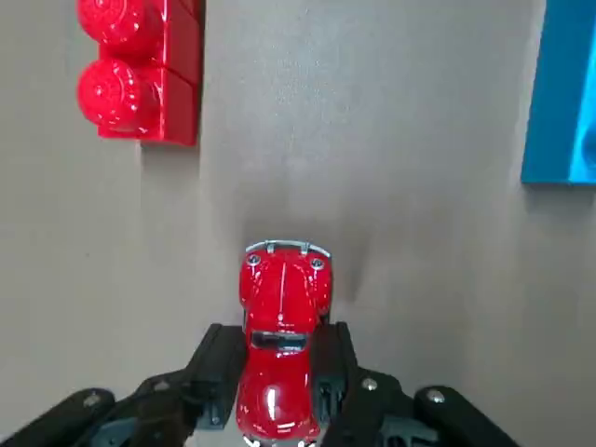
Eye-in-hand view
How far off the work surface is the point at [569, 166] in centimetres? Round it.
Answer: 4
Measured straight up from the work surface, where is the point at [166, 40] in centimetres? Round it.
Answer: 3
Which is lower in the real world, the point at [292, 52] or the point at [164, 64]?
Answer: point at [292, 52]
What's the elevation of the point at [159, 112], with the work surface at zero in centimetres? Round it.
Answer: 4
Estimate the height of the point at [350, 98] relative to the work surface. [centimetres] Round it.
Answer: 0
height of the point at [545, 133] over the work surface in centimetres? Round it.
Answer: 2
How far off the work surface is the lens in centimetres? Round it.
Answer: 19
